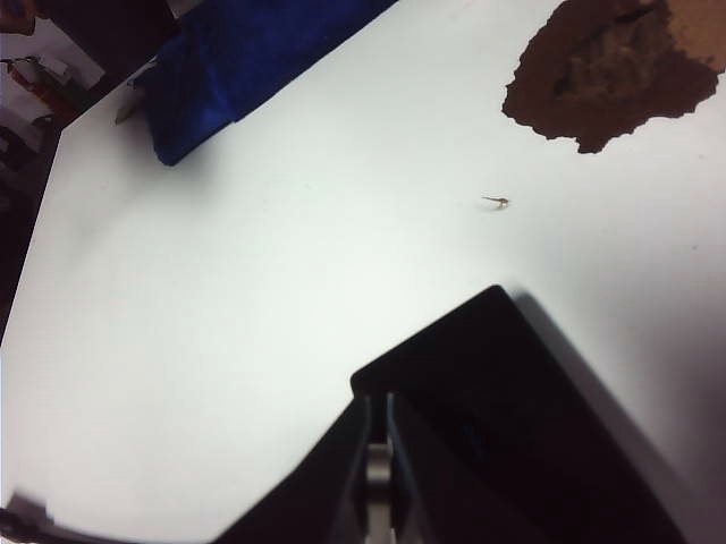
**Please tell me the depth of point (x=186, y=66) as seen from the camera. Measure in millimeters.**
It's roughly 373 mm from the lens.

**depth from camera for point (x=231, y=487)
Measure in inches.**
The depth is 6.4 in.

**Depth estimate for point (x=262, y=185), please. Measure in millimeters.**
261 mm from the camera.

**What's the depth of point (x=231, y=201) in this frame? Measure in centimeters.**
Roughly 26.8 cm.

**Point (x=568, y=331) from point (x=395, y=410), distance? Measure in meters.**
Approximately 0.072 m.

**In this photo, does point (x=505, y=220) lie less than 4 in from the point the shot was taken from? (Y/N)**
N.

